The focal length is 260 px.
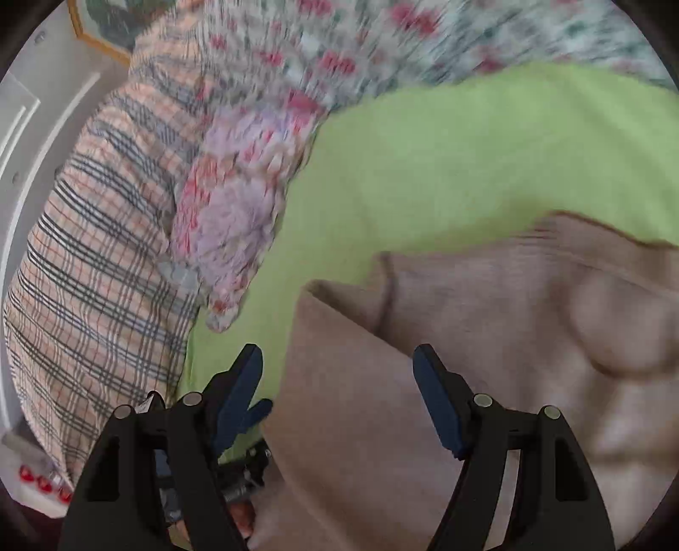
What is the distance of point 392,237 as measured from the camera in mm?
212

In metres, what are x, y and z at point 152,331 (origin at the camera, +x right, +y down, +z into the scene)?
(-0.381, 0.106, 0.427)

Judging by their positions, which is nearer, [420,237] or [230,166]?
[420,237]

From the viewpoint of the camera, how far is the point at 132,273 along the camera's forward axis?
408mm

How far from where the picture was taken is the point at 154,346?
1.387 feet

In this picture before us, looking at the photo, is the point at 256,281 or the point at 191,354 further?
the point at 191,354

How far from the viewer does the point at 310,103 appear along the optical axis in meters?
0.390

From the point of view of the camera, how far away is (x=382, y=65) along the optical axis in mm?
247

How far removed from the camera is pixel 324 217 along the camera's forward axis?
0.300 m

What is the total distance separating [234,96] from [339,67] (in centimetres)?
27.2

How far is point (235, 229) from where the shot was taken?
16.74 inches

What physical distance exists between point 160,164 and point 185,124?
100 millimetres

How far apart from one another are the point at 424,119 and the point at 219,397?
276mm

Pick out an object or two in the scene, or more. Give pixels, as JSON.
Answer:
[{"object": "sweater", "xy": [488, 339]}, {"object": "plaid blanket", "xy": [93, 254]}, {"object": "white door", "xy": [26, 140]}]

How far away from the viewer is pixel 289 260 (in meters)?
0.330

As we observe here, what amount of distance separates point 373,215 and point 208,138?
1.426 ft

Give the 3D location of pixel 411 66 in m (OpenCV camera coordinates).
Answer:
(0.088, -0.259, 0.226)

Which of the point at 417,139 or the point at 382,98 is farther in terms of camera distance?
the point at 382,98
